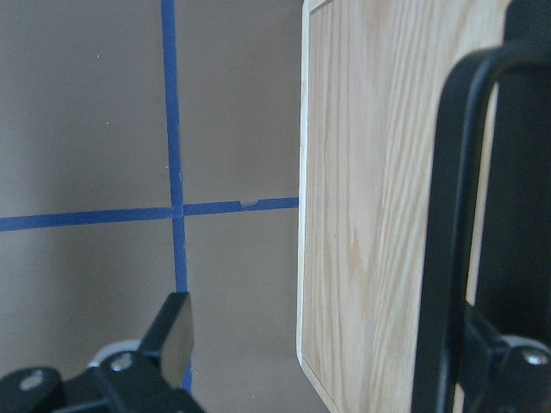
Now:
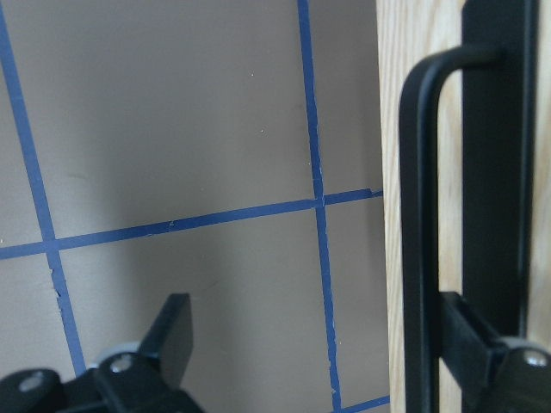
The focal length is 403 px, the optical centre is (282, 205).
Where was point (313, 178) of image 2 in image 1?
[171, 184]
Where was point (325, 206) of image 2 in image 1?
[185, 217]
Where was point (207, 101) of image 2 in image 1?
[37, 80]
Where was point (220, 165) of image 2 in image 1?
[52, 158]
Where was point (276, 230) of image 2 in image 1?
[122, 240]
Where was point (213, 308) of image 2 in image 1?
[36, 326]
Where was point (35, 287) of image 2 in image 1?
out of view
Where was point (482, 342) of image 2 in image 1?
on the gripper
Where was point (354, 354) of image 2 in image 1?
[213, 386]
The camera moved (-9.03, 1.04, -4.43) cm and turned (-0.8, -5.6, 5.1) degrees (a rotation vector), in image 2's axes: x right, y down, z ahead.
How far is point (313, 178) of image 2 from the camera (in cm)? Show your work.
Same point in image 1: (171, 184)
Lens distortion: small
With the camera's turn undone = (171, 184) rotated by (0.8, 5.6, -5.1) degrees = (211, 187)
Shift in x = 211 - 313 = -102 px
Pixels from centre = 211 - 282 = -71 px
Depth = (focal length * move right - pixels from centre * move ahead) / shift = (403 * (-9.03) - (-71) * (-4.43)) / (-102) = (-3639.09 - 314.53) / (-102) = -3953.62 / (-102) = 38.8 cm
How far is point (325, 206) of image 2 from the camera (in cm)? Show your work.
Same point in image 1: (185, 217)
Lens distortion: small
With the camera's turn undone = (185, 217) rotated by (0.8, 5.6, -5.1) degrees = (227, 218)
Shift in x = 227 - 325 = -98 px
Pixels from centre = 227 - 282 = -55 px
Depth = (focal length * move right - pixels from centre * move ahead) / shift = (403 * (-9.03) - (-55) * (-4.43)) / (-98) = (-3639.09 - 243.65) / (-98) = -3882.74 / (-98) = 39.6 cm
